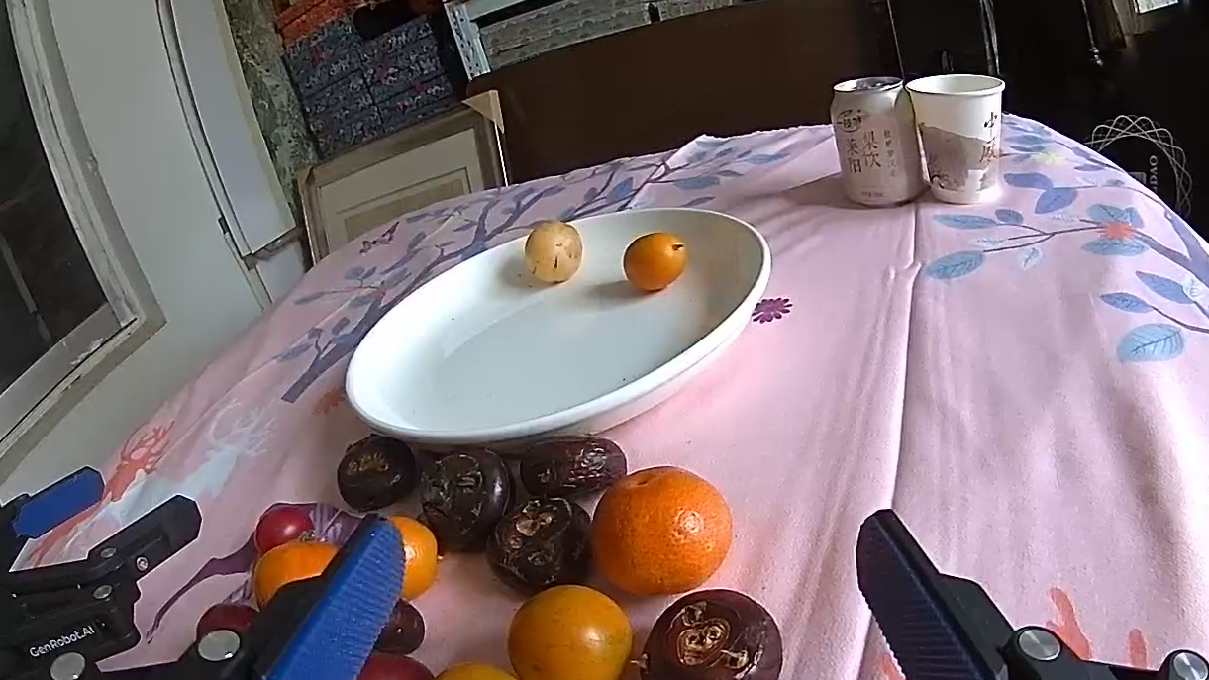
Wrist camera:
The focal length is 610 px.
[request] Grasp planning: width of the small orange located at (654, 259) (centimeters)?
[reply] 4.1 cm, roughly.
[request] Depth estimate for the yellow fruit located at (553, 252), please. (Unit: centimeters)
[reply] 42.7 cm.
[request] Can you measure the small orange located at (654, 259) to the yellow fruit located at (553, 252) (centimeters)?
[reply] Roughly 9.3 cm.
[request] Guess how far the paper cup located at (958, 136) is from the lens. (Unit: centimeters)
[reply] It's about 35.5 cm away.
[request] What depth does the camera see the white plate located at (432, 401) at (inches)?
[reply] About 13.4 in.
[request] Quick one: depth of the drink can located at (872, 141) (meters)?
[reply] 0.396 m or so.
